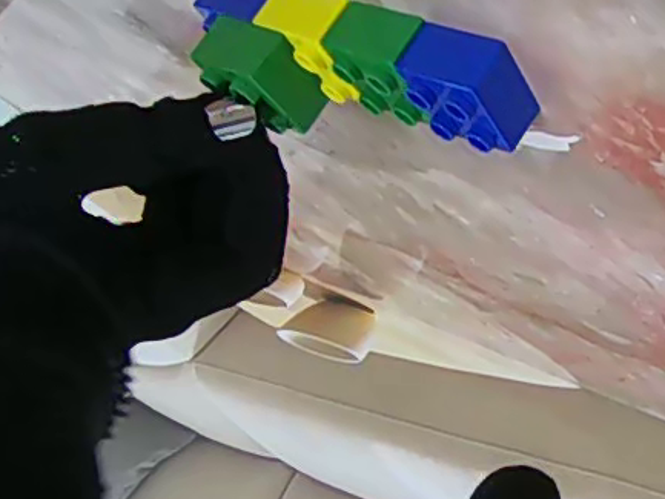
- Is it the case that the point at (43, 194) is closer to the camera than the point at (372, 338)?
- yes
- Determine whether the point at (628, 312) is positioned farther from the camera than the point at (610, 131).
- yes
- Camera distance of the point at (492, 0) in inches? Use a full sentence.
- The estimated depth of the point at (492, 0) from the camera is 9.4 inches.
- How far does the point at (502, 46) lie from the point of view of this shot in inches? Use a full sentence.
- The point at (502, 46) is at a depth of 10.0 inches.
